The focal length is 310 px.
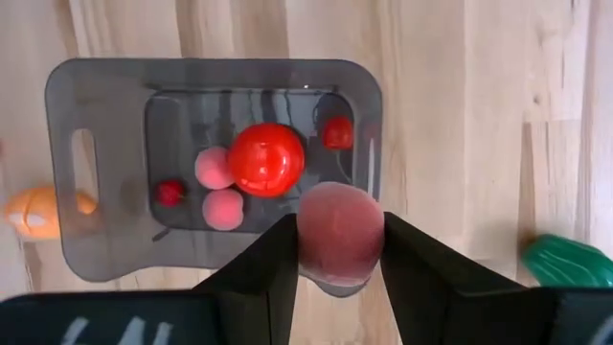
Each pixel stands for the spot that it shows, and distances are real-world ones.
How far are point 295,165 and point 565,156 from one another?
0.698ft

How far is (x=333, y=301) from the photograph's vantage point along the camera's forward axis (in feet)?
0.904

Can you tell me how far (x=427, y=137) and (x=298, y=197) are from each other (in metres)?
0.115

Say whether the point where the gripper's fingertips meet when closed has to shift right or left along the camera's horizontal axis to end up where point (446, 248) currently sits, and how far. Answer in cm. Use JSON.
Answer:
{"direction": "right", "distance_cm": 2.3}

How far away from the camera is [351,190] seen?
0.335 ft

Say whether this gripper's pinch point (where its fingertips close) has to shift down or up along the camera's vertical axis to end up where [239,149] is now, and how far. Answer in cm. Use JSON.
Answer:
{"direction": "up", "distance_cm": 3.5}

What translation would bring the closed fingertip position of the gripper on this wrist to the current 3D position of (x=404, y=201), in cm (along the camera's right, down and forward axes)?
(6.5, 0.4, 14.8)

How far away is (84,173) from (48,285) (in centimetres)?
11.8

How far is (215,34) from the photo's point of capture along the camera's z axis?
246 mm

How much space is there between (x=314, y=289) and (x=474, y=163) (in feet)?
0.563

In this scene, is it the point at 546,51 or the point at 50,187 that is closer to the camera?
the point at 546,51

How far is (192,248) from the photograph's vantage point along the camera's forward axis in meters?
0.249

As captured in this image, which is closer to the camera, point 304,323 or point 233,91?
point 233,91

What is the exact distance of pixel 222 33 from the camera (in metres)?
0.246

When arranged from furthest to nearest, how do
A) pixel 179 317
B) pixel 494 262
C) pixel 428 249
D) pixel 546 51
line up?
pixel 494 262, pixel 546 51, pixel 428 249, pixel 179 317

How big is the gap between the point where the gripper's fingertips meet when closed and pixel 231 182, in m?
0.150

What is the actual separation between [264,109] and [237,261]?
7.71 inches

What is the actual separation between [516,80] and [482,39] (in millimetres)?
41

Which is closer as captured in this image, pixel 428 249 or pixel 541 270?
pixel 428 249

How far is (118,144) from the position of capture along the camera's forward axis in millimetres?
226

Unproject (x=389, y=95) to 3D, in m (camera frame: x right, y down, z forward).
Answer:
(0.060, -0.062, 0.245)

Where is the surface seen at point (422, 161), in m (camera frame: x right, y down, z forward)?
(0.089, -0.010, 0.251)

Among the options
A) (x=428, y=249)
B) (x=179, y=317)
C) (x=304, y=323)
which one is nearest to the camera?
(x=179, y=317)

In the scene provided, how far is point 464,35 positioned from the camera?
0.235 metres

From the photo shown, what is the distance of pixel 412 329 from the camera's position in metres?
0.077

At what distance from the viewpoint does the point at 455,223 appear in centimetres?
25.7

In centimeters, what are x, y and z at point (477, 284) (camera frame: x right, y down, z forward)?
(3.2, 2.1, 6.0)
